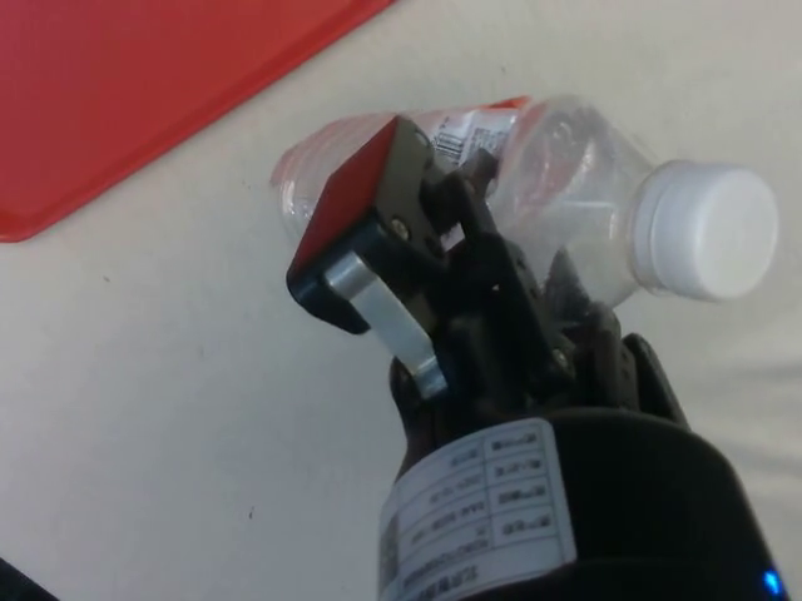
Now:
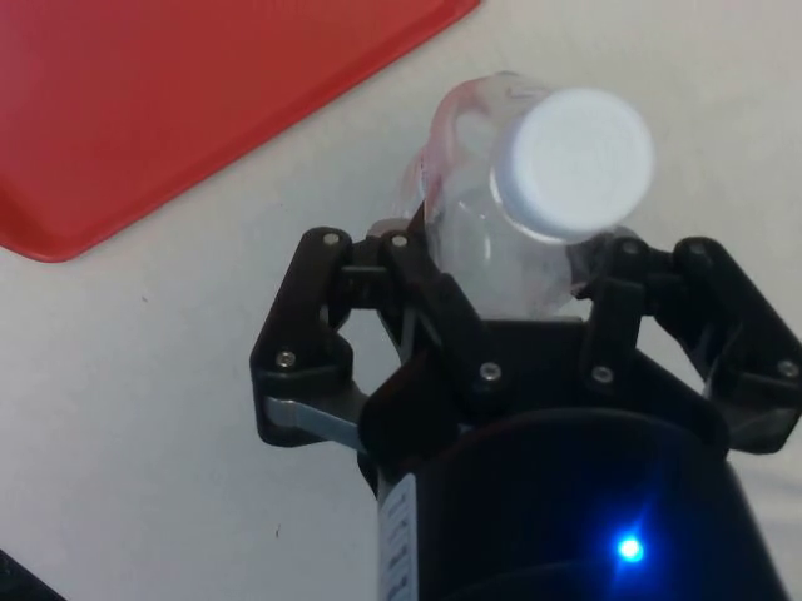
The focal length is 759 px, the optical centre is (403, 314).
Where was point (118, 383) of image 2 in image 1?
[82, 366]
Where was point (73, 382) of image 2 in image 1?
[36, 365]
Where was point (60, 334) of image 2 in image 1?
[21, 316]
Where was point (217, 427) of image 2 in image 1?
[185, 409]
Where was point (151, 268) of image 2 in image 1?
[110, 247]
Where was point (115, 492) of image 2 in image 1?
[84, 477]
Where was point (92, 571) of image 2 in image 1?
[63, 556]
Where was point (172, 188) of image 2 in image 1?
[128, 164]
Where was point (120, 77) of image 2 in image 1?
[72, 49]
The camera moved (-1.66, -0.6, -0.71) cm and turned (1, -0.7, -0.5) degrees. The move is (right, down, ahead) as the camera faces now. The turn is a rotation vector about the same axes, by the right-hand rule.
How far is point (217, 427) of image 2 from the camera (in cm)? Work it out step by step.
Match in image 1: (185, 409)
Lens distortion: small
Corrected for the turn = (185, 409) rotated by (-1, 0.7, 0.5) degrees = (194, 420)
Shift in x = 194 - 217 = -23 px
Pixels from centre = 194 - 403 = -209 px
Depth = (focal length * move right - pixels from centre * move ahead) / shift = (759 * (-1.66) - (-209) * (-0.71)) / (-23) = (-1259.94 - 148.39) / (-23) = -1408.33 / (-23) = 61.2 cm
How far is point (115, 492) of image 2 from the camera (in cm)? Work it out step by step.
Match in image 1: (84, 477)
Lens distortion: small
Corrected for the turn = (84, 477) rotated by (-1, 0.7, 0.5) degrees = (92, 487)
Shift in x = 92 - 115 = -23 px
Pixels from centre = 92 - 403 = -311 px
Depth = (focal length * move right - pixels from centre * move ahead) / shift = (759 * (-1.66) - (-311) * (-0.71)) / (-23) = (-1259.94 - 220.81) / (-23) = -1480.75 / (-23) = 64.4 cm
